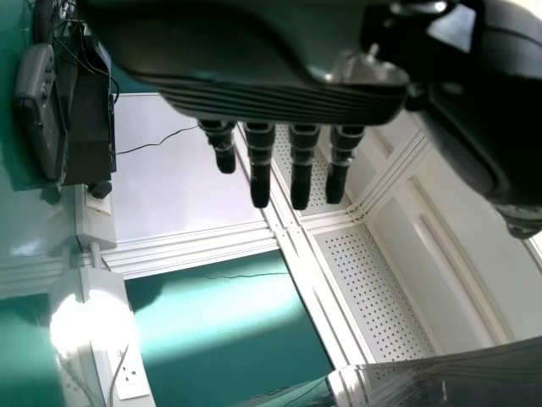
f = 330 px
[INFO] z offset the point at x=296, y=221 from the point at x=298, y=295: 0.160 m
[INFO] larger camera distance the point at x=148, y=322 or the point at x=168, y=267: The point at x=168, y=267
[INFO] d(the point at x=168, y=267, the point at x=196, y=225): 0.161 m
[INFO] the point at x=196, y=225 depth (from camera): 0.928 m
